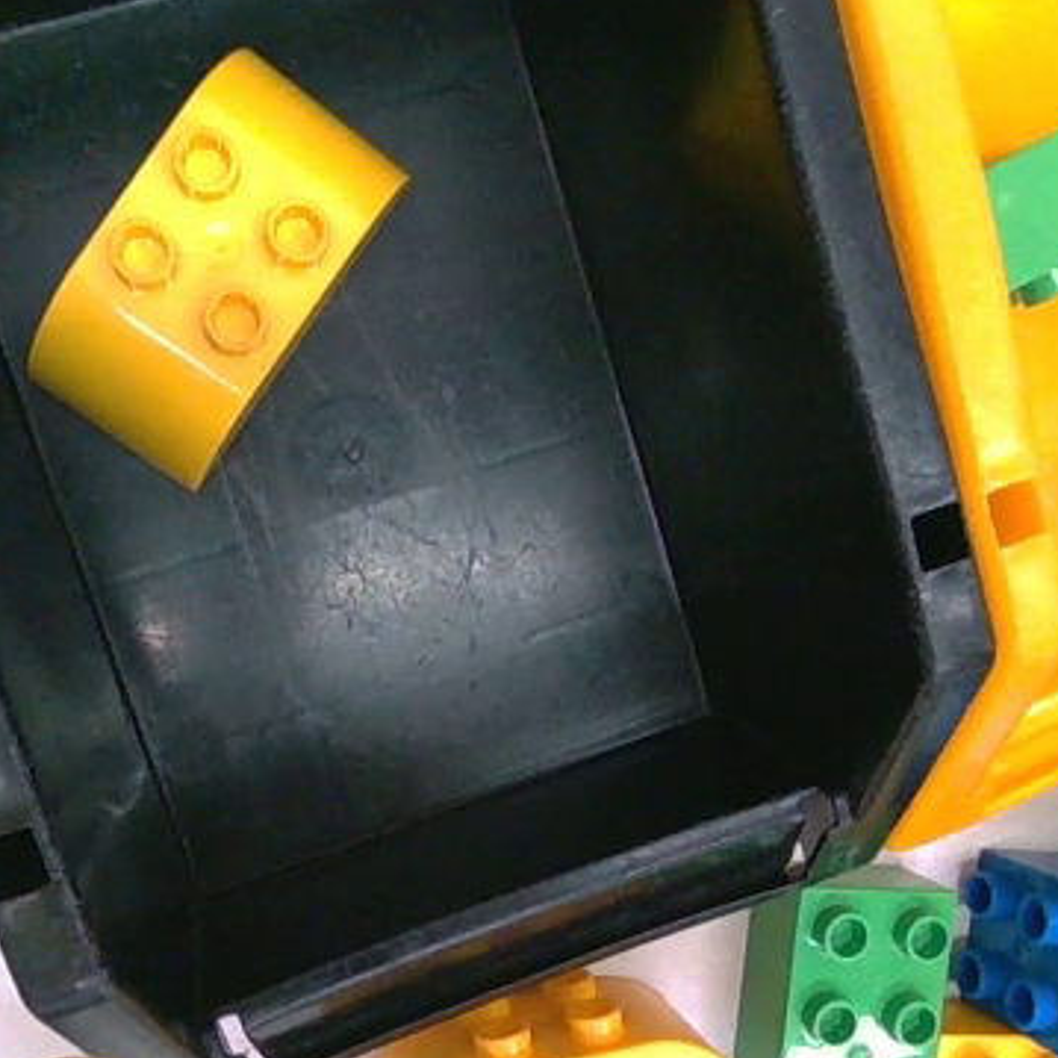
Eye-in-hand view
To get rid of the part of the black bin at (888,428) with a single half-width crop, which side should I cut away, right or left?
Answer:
Right
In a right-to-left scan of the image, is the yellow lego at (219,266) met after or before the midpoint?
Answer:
After
